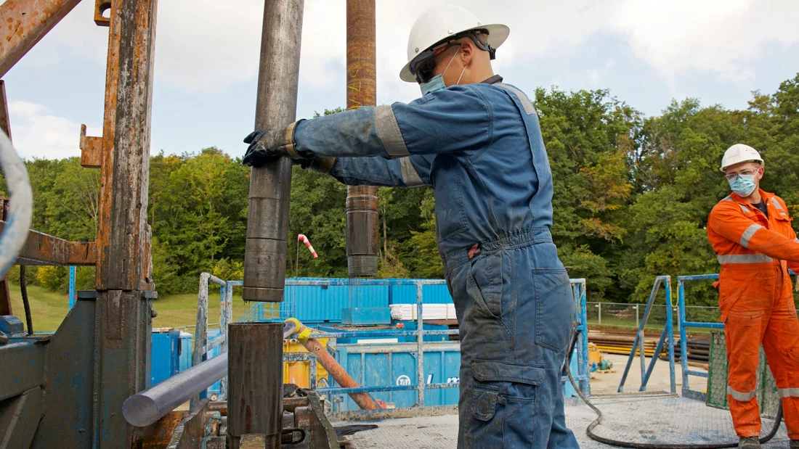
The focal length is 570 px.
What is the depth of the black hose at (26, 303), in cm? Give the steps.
Edge pixels: (21, 264), (30, 335)
Physical size ≈ 39.7 cm
Apparent size = √((30 − 21)² + (335 − 264)²) = 72 px
Distance from the camera = focal length × physical size / apparent size = 570 × 39.7 / 72 = 314.3 cm
